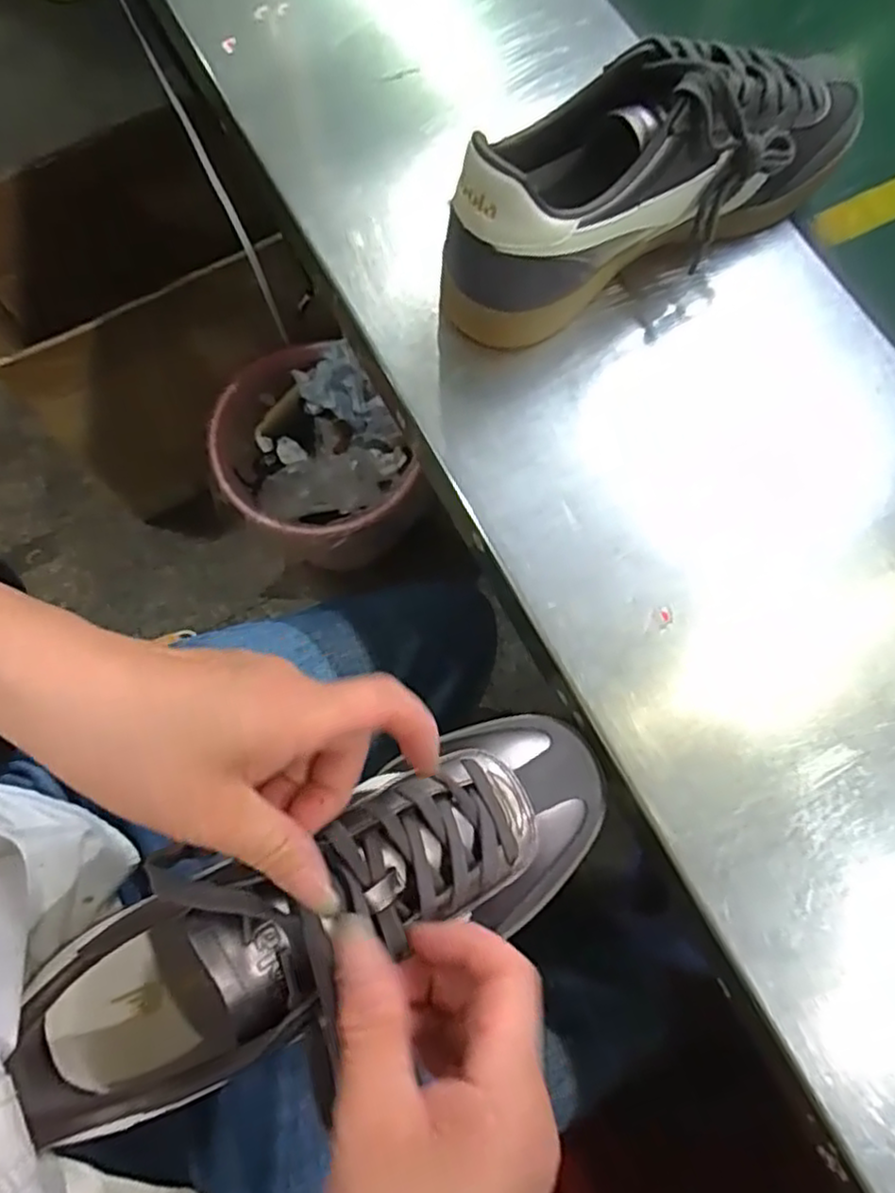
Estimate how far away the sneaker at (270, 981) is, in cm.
28.7
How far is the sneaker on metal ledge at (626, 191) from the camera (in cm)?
36.7
